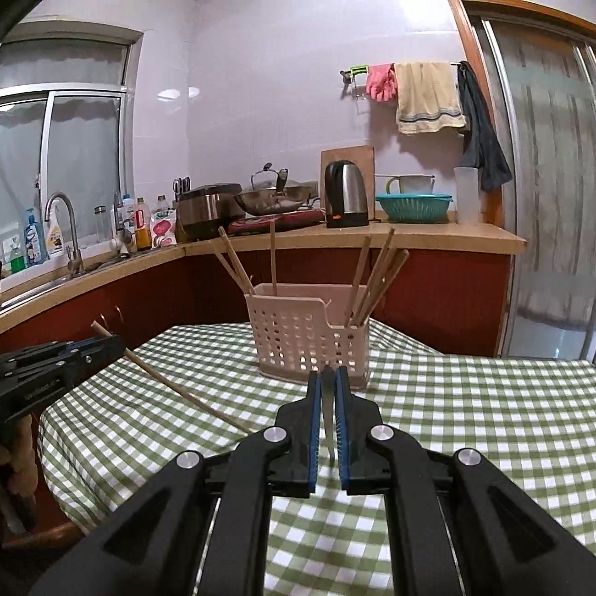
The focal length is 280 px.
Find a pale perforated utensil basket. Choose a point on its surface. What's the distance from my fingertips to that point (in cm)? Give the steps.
Where the fingertips would meet: pixel (328, 386), depth: about 12.9 cm
Pale perforated utensil basket: pixel (300, 333), depth: about 40.7 cm
Forward = object depth - fingertip depth = 40.7 - 12.9 = 27.8 cm
Right of the fingertips: about -3.9 cm
Down from the fingertips: about -0.1 cm
Straight-line distance = sqrt(forward^2 + right^2 + down^2) = sqrt(27.8^2 + (-3.9)^2 + (-0.1)^2) = 28.1 cm
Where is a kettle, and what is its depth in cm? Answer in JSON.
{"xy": [343, 176], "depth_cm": 83.5}
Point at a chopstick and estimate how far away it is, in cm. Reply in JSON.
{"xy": [348, 313], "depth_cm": 36.5}
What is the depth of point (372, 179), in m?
1.132
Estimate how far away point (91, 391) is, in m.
0.409
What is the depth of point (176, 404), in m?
0.393
